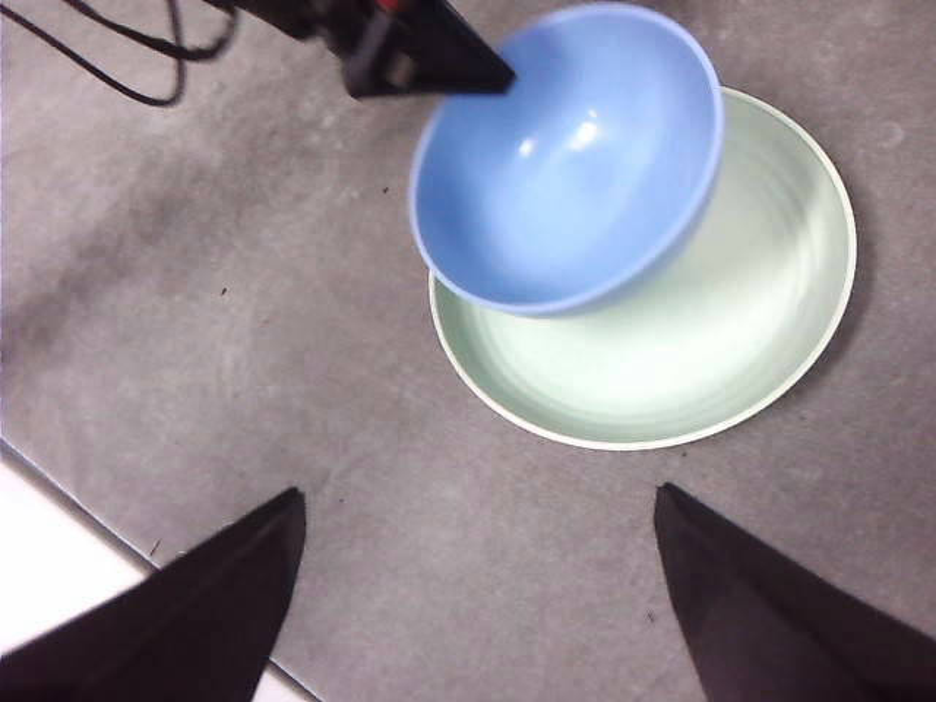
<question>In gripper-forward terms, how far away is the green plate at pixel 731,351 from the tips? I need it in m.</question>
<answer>0.179 m</answer>
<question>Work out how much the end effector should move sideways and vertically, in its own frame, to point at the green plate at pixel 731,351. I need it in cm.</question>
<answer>right: 11.6 cm / down: 3.9 cm</answer>
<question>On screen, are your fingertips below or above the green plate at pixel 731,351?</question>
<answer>below</answer>
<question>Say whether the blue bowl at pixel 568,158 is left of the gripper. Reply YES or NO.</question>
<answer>NO</answer>
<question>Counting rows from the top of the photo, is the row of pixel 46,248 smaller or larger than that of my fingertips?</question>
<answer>smaller</answer>
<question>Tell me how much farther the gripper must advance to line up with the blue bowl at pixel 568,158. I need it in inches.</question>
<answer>9.3 in</answer>
